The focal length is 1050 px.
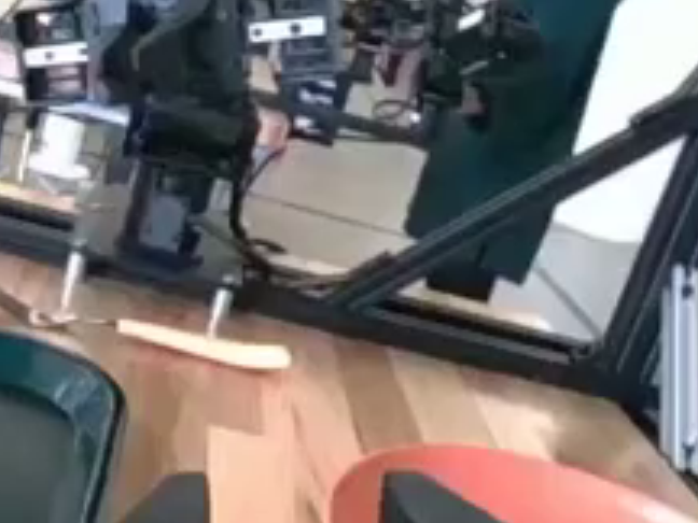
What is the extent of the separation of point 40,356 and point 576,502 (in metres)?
0.279

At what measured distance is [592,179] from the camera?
762mm

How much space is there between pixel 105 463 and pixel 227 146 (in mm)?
333

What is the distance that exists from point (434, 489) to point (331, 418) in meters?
0.525

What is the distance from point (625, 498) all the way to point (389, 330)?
293 millimetres

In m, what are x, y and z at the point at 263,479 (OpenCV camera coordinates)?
(-0.044, 0.111, 0.524)

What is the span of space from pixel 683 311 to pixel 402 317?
0.643 feet

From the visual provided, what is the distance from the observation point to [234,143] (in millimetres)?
730

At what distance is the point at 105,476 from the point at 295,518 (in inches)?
4.10

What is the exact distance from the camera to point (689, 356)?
76.0cm

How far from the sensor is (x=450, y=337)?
78.9 cm

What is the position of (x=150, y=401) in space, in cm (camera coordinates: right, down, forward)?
(-11.1, 7.8, 57.2)

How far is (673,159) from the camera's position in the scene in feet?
2.618

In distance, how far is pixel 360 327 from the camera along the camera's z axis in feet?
2.548

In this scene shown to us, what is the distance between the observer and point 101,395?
1.664 feet

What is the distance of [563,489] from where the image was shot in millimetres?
509

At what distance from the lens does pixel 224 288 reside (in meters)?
0.731

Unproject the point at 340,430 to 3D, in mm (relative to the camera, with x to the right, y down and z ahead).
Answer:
(-6, 99, 610)
